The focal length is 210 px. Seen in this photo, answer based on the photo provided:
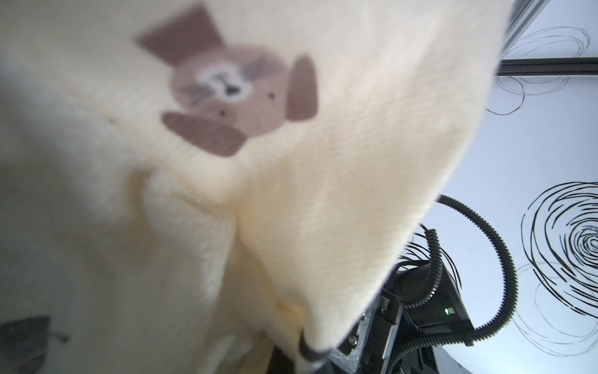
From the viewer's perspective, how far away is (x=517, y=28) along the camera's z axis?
51.8cm

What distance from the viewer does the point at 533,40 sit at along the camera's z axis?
21.91 inches

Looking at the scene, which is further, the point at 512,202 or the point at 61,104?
the point at 512,202

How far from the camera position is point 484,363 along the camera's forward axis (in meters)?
0.506

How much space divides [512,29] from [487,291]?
616 mm

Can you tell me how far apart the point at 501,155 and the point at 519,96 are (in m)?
0.174

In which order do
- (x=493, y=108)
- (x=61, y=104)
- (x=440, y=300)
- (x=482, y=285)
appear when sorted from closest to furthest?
(x=61, y=104) < (x=440, y=300) < (x=482, y=285) < (x=493, y=108)

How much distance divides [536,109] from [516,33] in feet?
0.657

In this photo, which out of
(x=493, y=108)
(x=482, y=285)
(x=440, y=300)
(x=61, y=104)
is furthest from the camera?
(x=493, y=108)

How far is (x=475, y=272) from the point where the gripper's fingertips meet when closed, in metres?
0.653

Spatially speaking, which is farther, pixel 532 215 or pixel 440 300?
pixel 532 215

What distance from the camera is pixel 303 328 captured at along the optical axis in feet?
0.234

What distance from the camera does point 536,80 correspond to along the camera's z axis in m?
0.591

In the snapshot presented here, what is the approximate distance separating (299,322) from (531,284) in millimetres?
735

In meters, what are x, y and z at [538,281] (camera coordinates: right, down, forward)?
(0.581, 0.214, 0.503)

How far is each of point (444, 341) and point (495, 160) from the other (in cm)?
58.8

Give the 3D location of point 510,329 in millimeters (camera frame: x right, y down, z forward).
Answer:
(514, 323, 503)

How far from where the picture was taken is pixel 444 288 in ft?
0.725

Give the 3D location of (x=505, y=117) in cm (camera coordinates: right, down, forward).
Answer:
(59.1, -18.4, 59.3)

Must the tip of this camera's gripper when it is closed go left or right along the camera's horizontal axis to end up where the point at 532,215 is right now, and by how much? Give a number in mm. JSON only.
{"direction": "right", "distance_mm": 598}

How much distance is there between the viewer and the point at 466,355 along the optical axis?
0.518 metres

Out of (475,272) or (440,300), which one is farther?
(475,272)

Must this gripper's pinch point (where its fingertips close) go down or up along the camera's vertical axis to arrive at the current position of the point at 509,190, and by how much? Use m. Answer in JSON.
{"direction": "up", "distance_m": 0.040}

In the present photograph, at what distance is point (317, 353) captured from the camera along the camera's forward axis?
6.2 centimetres

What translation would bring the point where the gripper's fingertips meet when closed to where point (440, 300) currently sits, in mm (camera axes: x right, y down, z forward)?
(148, 61, 121)

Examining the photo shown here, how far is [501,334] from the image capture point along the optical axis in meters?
0.507

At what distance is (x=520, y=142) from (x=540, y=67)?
0.723 feet
